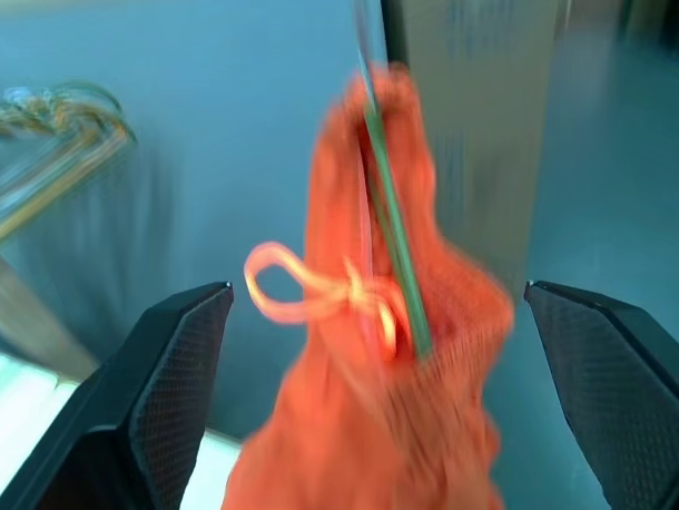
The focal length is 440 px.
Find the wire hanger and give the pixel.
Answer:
(393, 226)

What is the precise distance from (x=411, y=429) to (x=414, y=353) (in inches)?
0.75

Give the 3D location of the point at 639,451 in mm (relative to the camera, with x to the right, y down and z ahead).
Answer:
(47, 31, 69)

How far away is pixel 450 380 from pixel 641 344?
0.045 m

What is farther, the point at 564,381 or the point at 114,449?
the point at 564,381

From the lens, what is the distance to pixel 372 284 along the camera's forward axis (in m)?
0.120

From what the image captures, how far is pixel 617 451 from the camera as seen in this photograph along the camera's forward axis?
0.074 metres

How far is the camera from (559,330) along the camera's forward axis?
95 millimetres

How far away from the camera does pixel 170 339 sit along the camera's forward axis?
72 millimetres

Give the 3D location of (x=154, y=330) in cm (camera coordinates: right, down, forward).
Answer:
(-3.2, 1.3, 7.5)

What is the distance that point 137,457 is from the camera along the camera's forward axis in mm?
61

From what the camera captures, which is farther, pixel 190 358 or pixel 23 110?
pixel 23 110

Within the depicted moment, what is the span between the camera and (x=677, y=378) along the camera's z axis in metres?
0.065

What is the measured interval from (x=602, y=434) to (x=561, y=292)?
30 mm

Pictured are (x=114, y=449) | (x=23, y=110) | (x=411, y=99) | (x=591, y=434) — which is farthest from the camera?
(x=23, y=110)

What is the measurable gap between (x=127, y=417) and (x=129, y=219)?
1.833 ft

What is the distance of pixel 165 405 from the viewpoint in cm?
6.8

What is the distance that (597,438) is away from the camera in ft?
0.260
